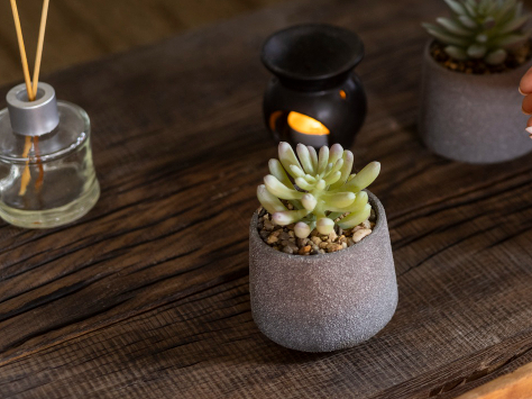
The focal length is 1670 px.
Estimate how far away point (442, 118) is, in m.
1.13
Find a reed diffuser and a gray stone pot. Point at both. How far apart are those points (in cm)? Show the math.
Reed diffuser: pixel (39, 119), depth ≈ 105.6 cm
Gray stone pot: pixel (323, 290), depth ≈ 96.2 cm
Gap across the image ≈ 21.3 cm
Depth gap = 105.6 - 96.2 = 9.4 cm
Total distance = sqrt(gap across the image^2 + depth gap^2) = sqrt(21.3^2 + 9.4^2) = 23.3 cm
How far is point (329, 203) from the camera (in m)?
0.96
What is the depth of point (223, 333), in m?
1.00
